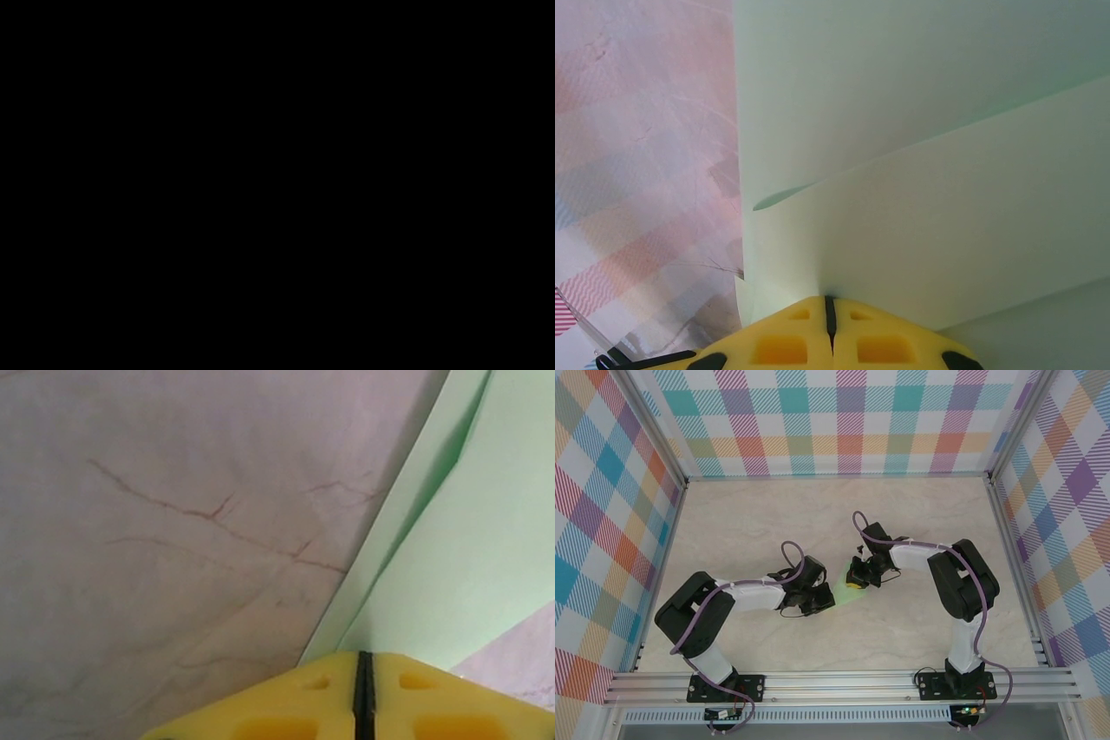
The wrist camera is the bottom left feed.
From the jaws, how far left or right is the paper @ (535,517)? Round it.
3 cm right
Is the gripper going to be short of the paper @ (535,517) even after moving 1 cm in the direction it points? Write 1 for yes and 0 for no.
1
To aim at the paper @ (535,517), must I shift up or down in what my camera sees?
Up
